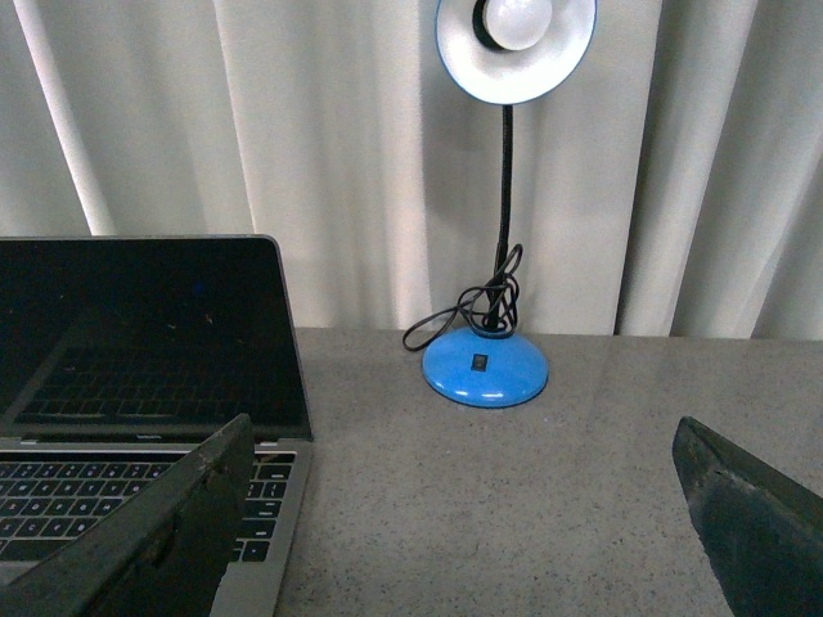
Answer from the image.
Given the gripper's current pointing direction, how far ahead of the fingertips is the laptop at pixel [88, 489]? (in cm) About 21.9 cm
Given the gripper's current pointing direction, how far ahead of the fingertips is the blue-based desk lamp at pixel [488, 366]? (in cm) About 36.1 cm
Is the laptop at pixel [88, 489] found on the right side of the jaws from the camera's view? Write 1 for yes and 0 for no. 0
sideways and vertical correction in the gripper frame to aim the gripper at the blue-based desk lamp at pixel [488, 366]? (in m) 0.070 m right, 0.246 m down
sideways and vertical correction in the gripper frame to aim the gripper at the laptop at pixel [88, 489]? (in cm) 28.2 cm left, 27.2 cm down
